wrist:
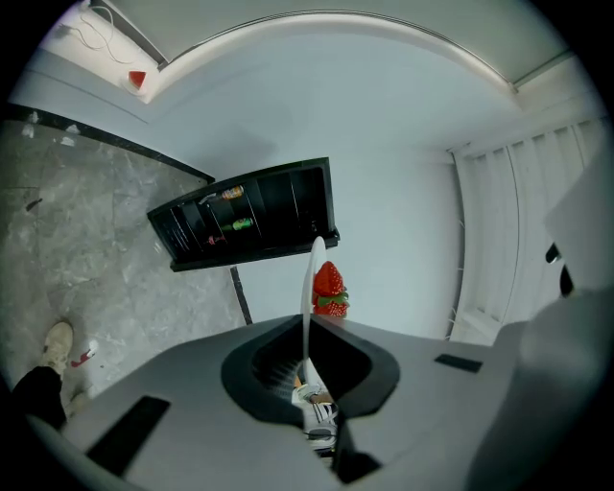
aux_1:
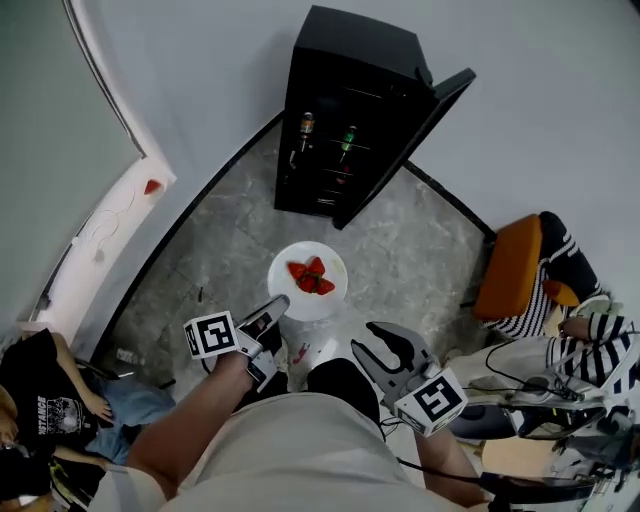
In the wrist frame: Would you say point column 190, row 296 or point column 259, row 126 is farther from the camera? I'd go with point column 190, row 296.
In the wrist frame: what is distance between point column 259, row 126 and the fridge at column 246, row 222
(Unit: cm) I'd say 59.5 centimeters.
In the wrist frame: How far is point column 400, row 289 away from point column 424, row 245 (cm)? I'd say 49.9 centimeters.
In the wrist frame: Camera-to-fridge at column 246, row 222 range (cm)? Approximately 83.4 centimeters.
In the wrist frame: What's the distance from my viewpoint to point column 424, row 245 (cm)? Depth: 121.7 centimeters.
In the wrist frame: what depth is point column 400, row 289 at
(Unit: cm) That's 128.6 centimeters.
